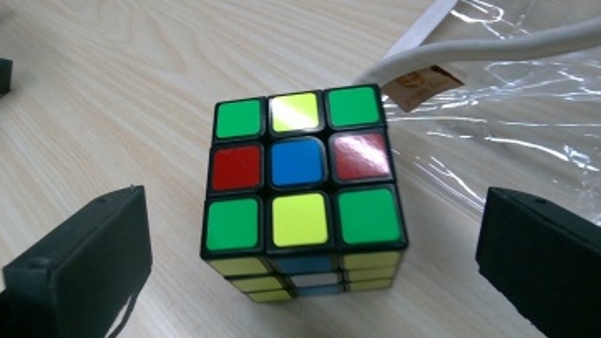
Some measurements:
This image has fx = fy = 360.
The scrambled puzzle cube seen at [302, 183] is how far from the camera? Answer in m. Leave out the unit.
0.103
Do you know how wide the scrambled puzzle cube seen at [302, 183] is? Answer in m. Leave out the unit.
0.054
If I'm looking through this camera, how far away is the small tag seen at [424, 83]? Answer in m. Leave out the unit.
0.148
